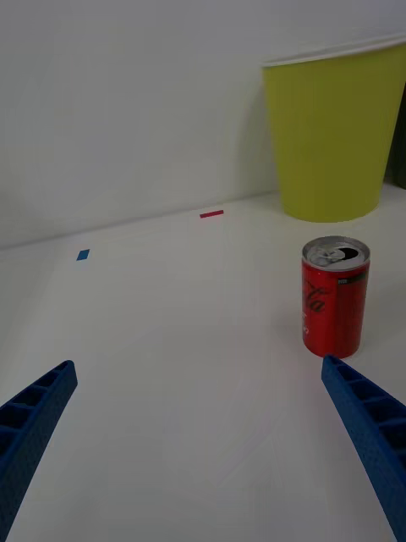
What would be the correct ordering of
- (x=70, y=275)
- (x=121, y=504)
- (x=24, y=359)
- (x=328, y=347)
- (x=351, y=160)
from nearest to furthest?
(x=121, y=504) → (x=328, y=347) → (x=24, y=359) → (x=351, y=160) → (x=70, y=275)

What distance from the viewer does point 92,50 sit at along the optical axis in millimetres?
510

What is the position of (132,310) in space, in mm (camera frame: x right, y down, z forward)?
(-88, 48, 422)

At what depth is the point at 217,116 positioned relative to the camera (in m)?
0.580

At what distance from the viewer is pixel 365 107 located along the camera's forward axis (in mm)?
416

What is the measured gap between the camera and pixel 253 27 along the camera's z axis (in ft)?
1.699

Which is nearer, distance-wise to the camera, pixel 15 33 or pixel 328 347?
pixel 328 347

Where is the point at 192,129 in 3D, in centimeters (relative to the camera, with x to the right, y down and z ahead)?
(-1.7, -25.4, 58.7)

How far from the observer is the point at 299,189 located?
0.515 m

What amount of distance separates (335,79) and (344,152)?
0.095m

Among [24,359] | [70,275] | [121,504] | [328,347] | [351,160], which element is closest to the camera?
[121,504]

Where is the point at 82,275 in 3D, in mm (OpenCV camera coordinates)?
(-189, 5, 526)

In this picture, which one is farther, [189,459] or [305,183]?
[305,183]

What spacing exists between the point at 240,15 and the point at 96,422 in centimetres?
59.2

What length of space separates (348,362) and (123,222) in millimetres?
503

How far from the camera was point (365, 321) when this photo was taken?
334 millimetres

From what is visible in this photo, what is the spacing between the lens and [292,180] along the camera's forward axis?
20.34 inches

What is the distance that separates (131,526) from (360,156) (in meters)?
0.488

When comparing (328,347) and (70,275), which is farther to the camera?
(70,275)

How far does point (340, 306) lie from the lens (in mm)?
268

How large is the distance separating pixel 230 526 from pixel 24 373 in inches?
10.60

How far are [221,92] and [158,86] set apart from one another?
0.346 ft

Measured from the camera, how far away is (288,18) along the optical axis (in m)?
0.517
